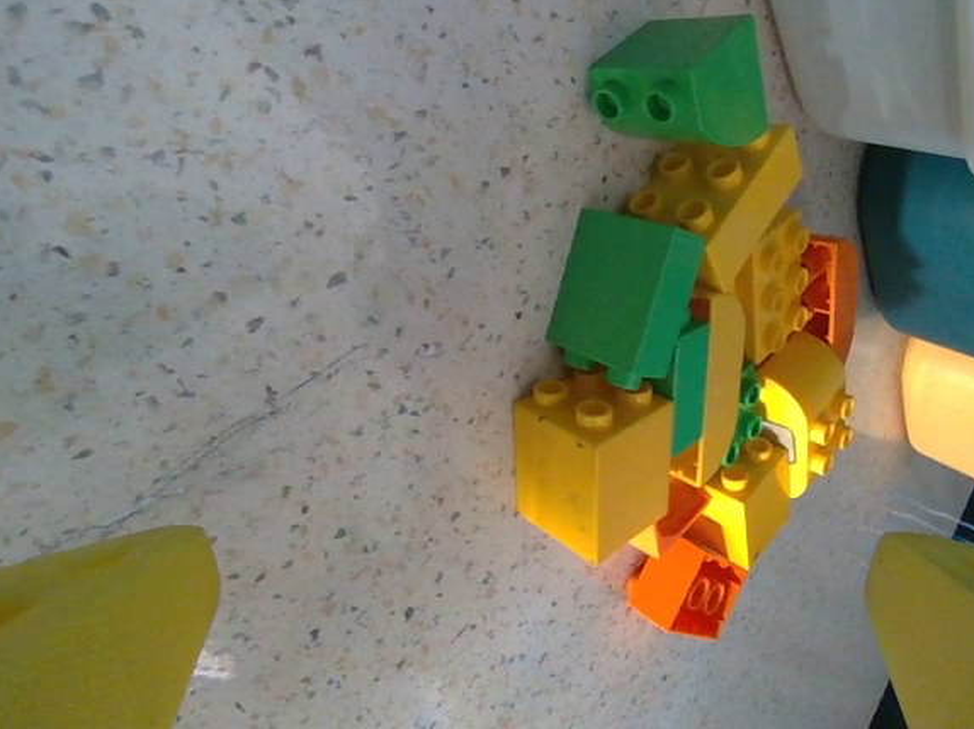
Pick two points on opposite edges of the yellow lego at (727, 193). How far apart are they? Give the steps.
Actual size ≈ 3.6 cm
Edges: (665, 155), (771, 220)
Apparent size = √((771 − 665)² + (220 − 155)²) = 124 px
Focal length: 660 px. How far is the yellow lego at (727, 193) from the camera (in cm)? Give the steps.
Distance = focal length × actual size / apparent size = 660 × 3.6 / 124 = 19.2 cm
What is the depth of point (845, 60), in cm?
20.4
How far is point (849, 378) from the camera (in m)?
0.362
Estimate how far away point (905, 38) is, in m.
0.182
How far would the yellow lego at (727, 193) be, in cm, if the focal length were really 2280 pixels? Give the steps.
Distance = focal length × actual size / apparent size = 2280 × 3.6 / 124 = 66.2 cm
